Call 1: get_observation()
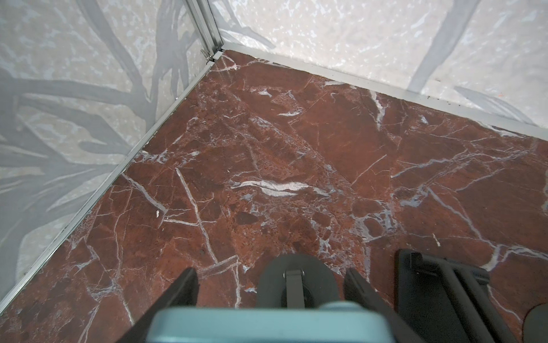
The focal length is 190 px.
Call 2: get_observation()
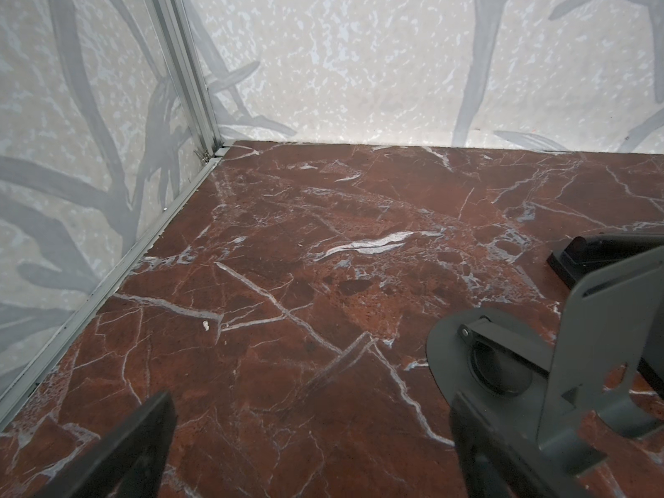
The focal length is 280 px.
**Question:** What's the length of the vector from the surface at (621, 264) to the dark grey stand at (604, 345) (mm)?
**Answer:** 38

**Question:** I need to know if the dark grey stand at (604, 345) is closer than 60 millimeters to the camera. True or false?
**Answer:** false

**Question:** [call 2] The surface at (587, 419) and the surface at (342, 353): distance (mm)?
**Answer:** 143

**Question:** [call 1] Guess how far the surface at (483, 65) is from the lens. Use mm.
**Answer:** 228

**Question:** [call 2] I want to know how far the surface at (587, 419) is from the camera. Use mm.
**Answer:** 172

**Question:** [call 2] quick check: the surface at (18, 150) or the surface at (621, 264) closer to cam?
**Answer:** surface at (621, 264)

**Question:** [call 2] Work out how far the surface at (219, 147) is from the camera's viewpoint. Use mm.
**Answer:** 460

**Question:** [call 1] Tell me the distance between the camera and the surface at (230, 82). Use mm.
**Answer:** 336

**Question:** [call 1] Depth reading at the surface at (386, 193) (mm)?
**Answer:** 221

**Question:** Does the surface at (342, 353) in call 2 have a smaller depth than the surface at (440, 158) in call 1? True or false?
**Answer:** true

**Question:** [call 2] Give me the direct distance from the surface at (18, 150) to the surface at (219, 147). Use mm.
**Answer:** 264

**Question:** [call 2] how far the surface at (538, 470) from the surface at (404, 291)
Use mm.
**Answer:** 166

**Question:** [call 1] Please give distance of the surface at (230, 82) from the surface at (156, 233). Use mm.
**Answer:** 248

